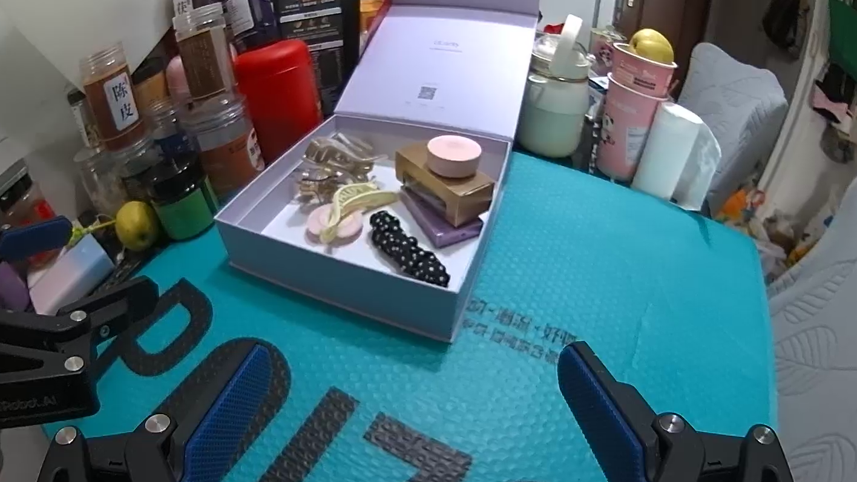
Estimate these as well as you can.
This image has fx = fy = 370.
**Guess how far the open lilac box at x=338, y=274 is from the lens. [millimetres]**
About 269 millimetres.

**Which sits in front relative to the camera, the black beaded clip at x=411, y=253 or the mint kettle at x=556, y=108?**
The black beaded clip is nearer.

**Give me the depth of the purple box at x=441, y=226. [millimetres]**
Looks like 342 millimetres.

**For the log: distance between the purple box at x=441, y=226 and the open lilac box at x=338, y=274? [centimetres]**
My estimate is 11.5 centimetres.

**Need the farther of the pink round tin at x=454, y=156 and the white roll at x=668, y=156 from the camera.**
The white roll, it's more distant.

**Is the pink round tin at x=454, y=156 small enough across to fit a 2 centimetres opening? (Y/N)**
N

